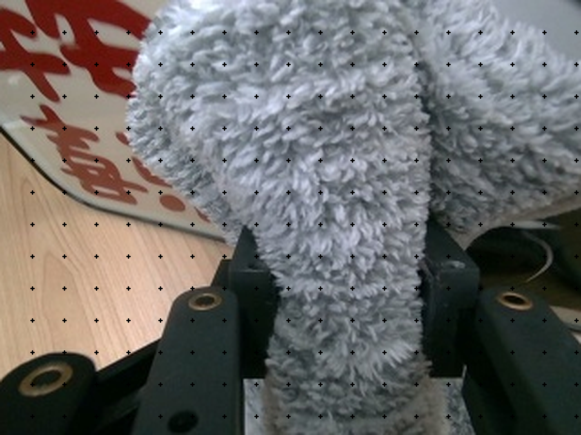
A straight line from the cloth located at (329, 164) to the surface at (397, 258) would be 2 cm long.
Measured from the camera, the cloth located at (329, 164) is 7 cm away.
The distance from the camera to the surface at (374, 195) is 7 cm.
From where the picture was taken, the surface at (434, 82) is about 7 cm away.
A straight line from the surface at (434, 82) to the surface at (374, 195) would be 2 cm long.
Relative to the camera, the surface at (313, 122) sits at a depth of 7 cm.
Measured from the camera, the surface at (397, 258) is 8 cm away.
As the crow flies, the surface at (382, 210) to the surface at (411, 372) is 3 cm.
